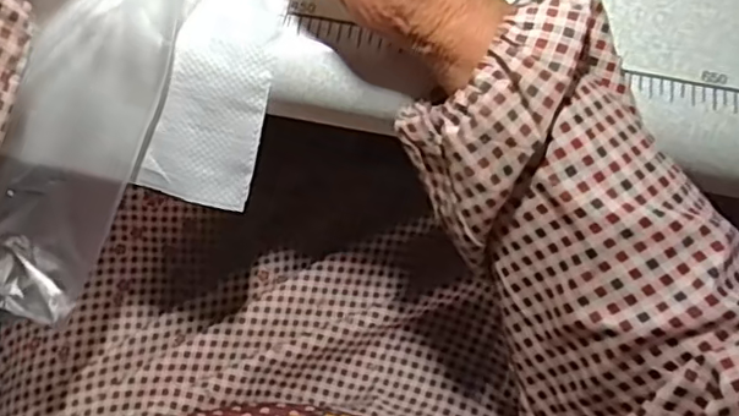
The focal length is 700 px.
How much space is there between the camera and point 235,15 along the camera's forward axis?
0.331m

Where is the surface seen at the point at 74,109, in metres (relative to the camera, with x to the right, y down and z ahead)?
(-0.151, -0.051, 0.342)

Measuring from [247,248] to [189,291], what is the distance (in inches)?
2.32

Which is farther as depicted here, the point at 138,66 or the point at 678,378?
the point at 138,66

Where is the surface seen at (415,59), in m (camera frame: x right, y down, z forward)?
(0.021, -0.074, 0.337)

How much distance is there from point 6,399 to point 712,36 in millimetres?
485

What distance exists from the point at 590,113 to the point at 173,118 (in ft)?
0.656

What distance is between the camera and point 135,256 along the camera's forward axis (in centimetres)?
52.0

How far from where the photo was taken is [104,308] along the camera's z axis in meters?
0.493

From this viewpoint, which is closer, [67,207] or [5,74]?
[5,74]

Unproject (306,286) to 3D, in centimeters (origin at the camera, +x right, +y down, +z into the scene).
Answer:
(-4.9, 5.5, 52.3)

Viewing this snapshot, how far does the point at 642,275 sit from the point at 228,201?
198mm

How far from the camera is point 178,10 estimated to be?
1.069 ft

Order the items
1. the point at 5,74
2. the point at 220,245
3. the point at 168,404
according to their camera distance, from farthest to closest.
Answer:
the point at 220,245
the point at 168,404
the point at 5,74

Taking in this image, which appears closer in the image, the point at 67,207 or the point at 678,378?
the point at 678,378

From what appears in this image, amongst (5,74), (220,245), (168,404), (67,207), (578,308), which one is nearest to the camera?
(5,74)

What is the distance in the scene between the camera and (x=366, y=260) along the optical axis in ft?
1.766

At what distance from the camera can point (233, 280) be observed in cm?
52.2

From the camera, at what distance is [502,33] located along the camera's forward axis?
0.289 m

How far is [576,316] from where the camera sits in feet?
1.016

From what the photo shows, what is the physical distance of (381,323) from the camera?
515 millimetres

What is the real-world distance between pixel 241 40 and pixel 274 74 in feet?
0.076

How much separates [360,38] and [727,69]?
0.180 m
